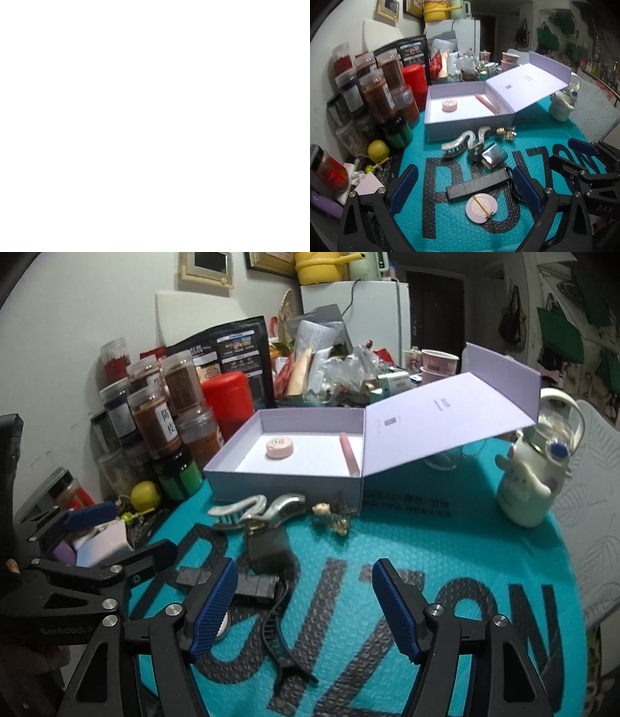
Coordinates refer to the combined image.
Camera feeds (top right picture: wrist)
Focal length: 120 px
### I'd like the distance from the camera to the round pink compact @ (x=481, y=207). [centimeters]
16.9 centimeters

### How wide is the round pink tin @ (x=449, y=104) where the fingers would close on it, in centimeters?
4.8 centimeters

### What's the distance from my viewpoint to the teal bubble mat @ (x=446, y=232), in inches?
5.6 inches

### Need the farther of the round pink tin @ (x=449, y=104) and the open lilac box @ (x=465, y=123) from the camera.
the round pink tin

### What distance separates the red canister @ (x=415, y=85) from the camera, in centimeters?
32.9 centimeters

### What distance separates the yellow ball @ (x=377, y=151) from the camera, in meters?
0.220 meters

